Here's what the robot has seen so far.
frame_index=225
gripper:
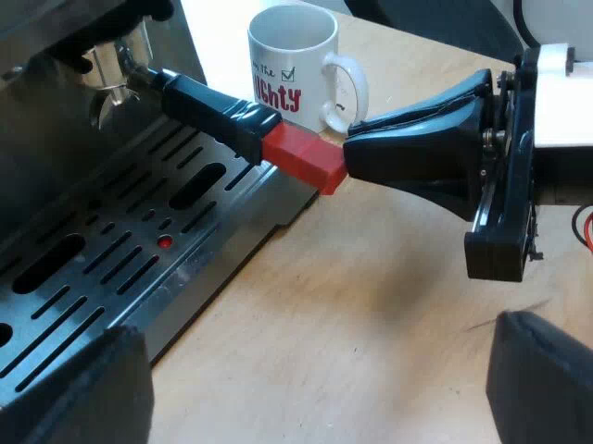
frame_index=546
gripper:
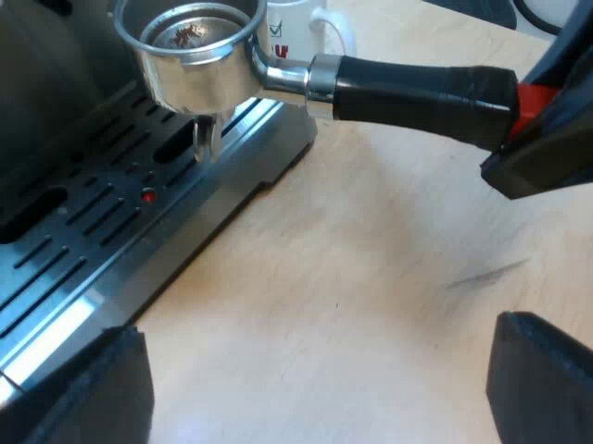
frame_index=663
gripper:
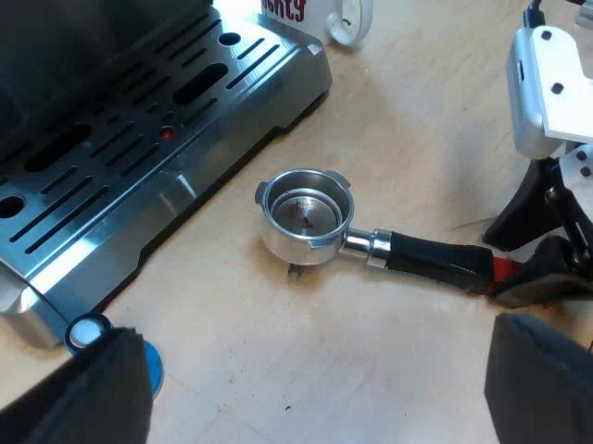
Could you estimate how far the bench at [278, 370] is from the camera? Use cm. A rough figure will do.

36

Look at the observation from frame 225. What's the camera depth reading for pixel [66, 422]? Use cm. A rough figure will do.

8

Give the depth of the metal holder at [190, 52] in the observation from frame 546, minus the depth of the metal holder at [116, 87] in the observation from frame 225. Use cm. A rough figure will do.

-12

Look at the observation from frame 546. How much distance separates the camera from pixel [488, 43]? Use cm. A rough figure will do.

59

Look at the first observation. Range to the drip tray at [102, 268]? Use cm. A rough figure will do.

37

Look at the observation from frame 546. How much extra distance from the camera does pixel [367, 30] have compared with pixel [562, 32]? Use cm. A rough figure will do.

39

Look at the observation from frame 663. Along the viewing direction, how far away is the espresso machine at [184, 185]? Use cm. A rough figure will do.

40

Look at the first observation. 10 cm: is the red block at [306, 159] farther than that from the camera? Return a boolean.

true

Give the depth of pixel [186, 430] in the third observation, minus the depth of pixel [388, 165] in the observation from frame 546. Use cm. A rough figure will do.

-15

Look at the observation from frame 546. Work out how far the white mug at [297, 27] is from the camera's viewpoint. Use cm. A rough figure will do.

48

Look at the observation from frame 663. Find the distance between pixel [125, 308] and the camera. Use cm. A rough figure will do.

39

